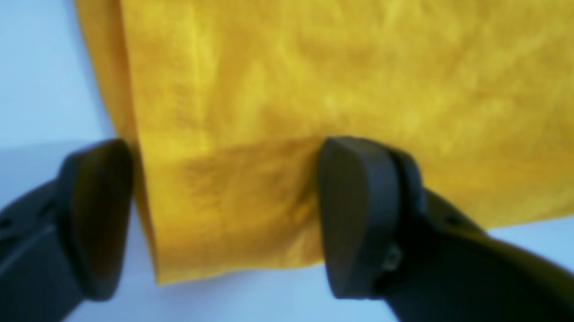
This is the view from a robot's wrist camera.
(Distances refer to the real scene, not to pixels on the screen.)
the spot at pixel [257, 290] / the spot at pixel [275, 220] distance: 32 mm
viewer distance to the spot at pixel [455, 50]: 123 mm
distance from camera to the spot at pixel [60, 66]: 108 mm
